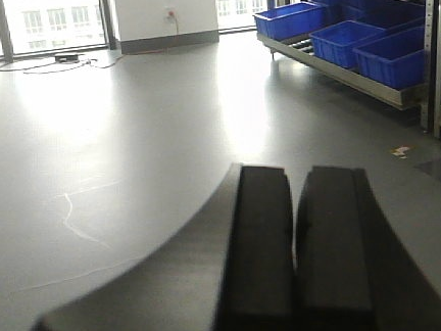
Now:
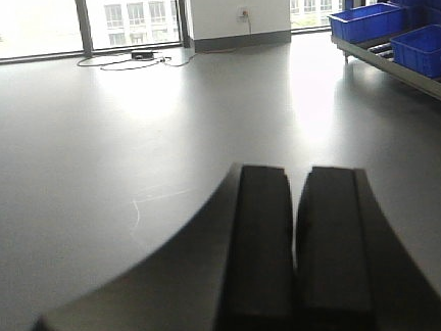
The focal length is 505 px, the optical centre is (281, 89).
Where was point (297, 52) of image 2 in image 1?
[225, 51]
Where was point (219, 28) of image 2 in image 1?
[146, 29]
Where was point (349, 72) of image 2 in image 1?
[276, 68]
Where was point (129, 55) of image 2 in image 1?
[52, 58]
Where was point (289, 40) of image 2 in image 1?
[217, 39]
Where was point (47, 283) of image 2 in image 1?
out of view
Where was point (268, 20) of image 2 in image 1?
[196, 21]
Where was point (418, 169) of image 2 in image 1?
[335, 149]
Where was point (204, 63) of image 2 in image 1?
[132, 64]
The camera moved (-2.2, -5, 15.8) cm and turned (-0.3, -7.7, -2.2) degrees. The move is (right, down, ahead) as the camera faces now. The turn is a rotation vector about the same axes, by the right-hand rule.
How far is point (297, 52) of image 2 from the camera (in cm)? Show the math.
Match in image 1: (225, 51)
Lens distortion: small
Corrected for the turn = (225, 51) rotated by (0.3, 7.7, 2.2) degrees = (295, 48)
Disparity in y = 48 - 52 = -4 px, too small to triangulate
Depth: about 399.5 cm
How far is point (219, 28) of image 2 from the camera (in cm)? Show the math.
Match in image 1: (146, 29)
Lens distortion: small
Corrected for the turn = (146, 29) rotated by (0.3, 7.7, 2.2) degrees = (219, 24)
Disparity in y = 24 - 28 = -4 px, too small to triangulate
Depth: about 420.2 cm
